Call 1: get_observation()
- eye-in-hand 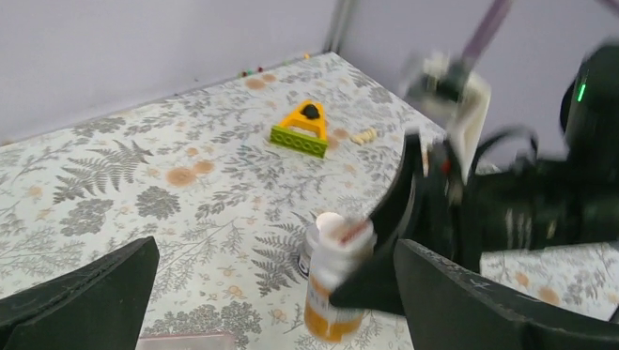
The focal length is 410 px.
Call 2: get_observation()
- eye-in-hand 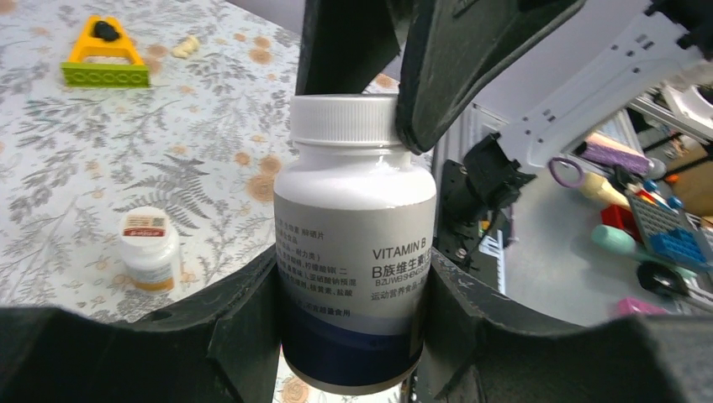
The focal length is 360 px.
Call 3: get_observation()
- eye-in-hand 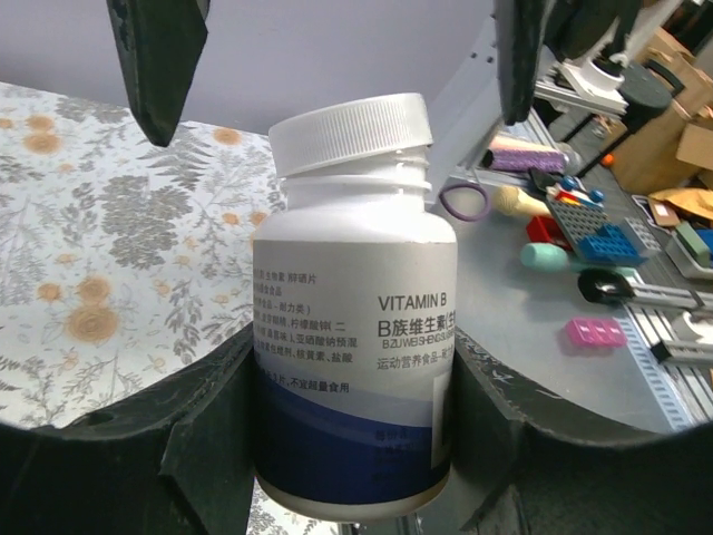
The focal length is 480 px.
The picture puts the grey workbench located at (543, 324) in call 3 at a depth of 68 centimeters.
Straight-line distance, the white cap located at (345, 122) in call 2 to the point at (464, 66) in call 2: 4 centimeters.
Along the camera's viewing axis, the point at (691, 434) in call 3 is 4 centimeters out.
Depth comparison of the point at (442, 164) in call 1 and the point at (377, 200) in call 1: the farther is the point at (377, 200) in call 1.
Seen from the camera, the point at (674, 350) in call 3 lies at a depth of 71 centimeters.
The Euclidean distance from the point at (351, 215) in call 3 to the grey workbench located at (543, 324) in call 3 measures 65 centimeters.
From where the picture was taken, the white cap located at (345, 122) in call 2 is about 9 centimeters away.
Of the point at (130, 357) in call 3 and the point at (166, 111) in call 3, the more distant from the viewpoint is the point at (130, 357) in call 3.
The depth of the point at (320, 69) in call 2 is 11 centimeters.
